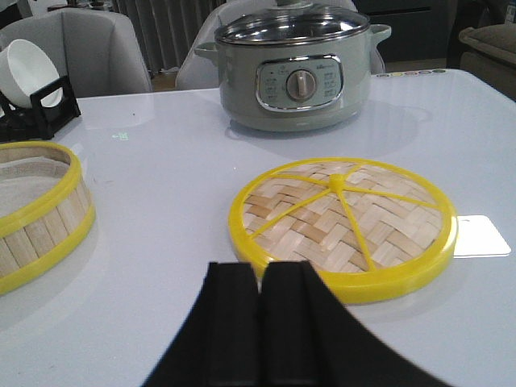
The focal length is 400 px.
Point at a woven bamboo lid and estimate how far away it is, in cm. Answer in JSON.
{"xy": [375, 227], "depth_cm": 34.9}
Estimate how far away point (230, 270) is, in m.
0.107
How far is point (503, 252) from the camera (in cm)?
35.4
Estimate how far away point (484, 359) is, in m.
0.268
